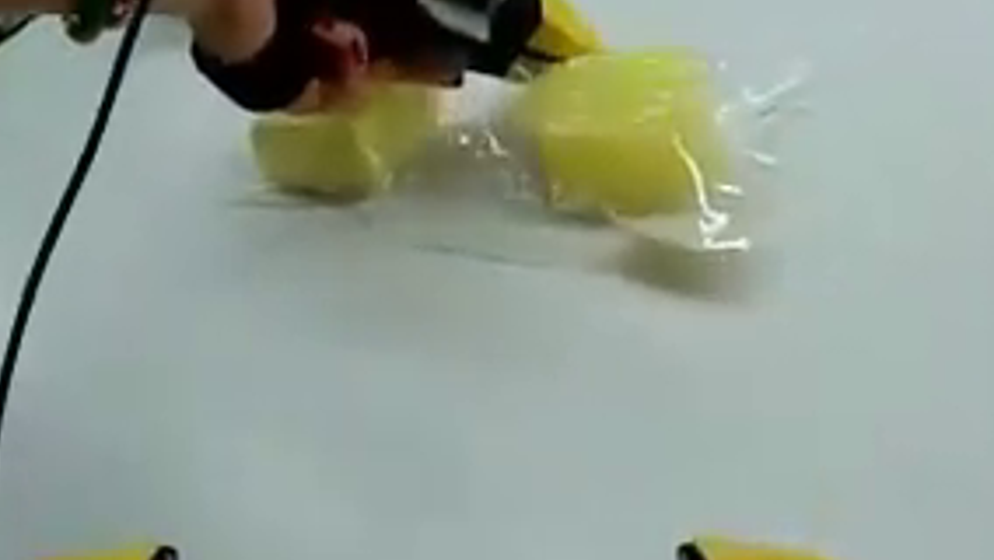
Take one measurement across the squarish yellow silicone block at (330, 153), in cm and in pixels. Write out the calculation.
Physical size: about 10.0 cm
Opposite edges: (262, 172), (435, 125)
Size in pixels = sqrt((435 - 262)^2 + (172 - 125)^2) = 179 px
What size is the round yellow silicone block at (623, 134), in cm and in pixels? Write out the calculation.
Physical size: about 7.6 cm
Opposite edges: (535, 140), (720, 129)
Size in pixels = sqrt((720 - 535)^2 + (140 - 129)^2) = 185 px
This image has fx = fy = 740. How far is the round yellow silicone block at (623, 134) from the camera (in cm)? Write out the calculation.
Distance from the camera = focal length * physical size / size in pixels = 740 * 7.6 / 185 = 30.4 cm
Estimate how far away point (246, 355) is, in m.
0.308
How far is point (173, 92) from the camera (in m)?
0.660
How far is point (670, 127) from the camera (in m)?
0.271
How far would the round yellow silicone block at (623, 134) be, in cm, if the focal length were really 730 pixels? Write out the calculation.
Distance from the camera = focal length * physical size / size in pixels = 730 * 7.6 / 185 = 30.0 cm
